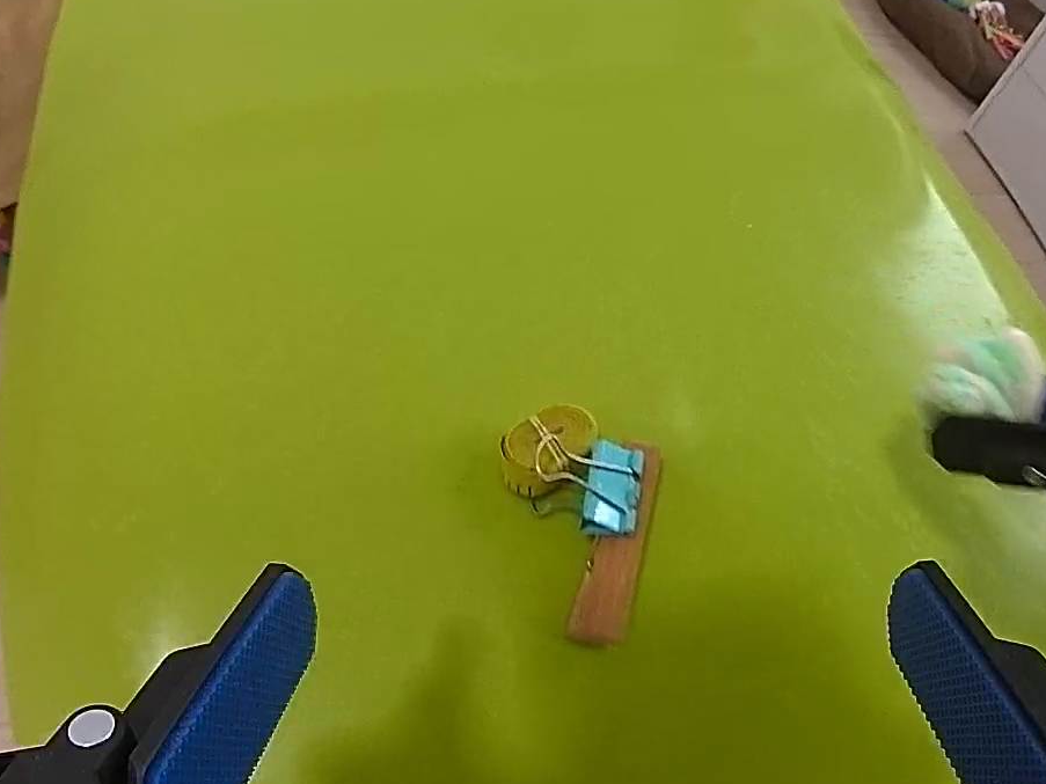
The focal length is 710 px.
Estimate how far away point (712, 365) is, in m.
0.24
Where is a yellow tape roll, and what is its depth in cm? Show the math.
Pixel: (533, 466)
Endpoints: (504, 482), (586, 410)
Size in the image = sqrt((586 - 504)^2 + (482 - 410)^2) = 109 px
Actual size: about 3.2 cm
Depth = focal length * actual size / size in the image = 710 * 3.2 / 109 = 20.8 cm
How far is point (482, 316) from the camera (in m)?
0.23
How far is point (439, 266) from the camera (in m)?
0.24
